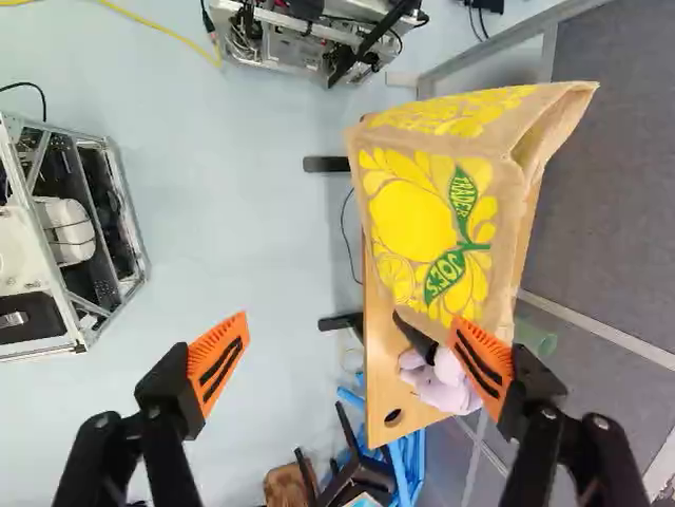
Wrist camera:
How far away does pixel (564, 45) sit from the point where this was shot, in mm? 696 mm
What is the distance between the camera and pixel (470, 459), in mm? 1345 mm
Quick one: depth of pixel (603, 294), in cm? 69.5 cm
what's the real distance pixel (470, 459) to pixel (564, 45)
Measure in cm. 180.2 cm
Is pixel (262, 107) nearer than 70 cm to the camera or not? no
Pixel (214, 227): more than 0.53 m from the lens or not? yes
